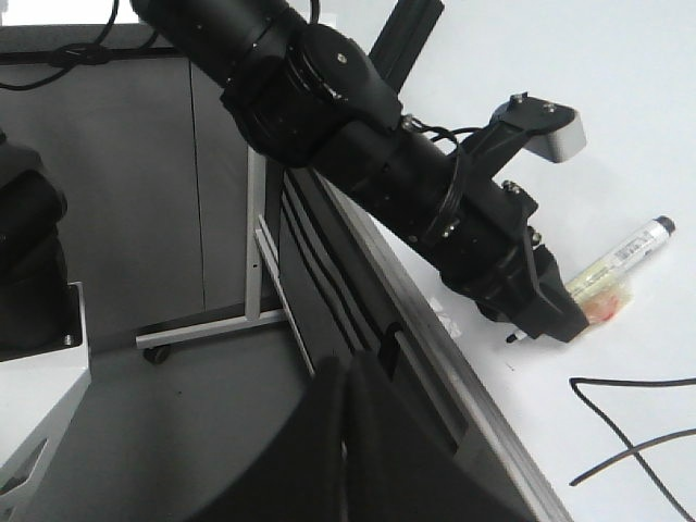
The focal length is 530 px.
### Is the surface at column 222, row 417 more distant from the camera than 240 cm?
no

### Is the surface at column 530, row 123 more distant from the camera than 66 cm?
no

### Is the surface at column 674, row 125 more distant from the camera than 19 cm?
yes

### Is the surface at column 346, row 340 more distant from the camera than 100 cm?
no

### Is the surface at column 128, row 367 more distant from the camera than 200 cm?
no

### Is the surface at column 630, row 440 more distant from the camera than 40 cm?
no

